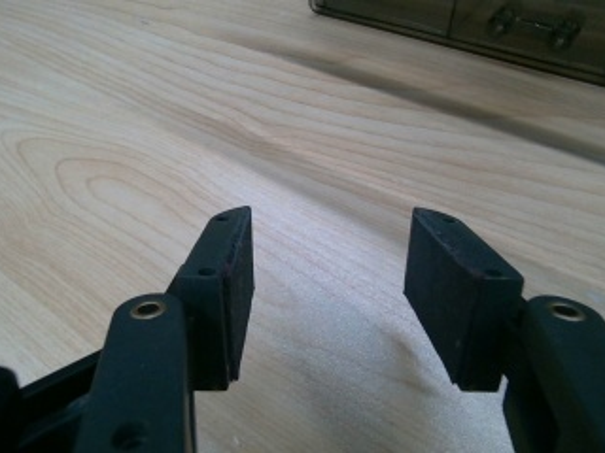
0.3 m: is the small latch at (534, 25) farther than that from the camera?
No.
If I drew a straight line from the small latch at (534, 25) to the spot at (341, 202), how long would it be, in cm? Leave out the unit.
12.1
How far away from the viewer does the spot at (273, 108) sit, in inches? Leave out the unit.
7.3
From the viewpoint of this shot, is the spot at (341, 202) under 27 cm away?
Yes.
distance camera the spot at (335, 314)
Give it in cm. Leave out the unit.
12.1
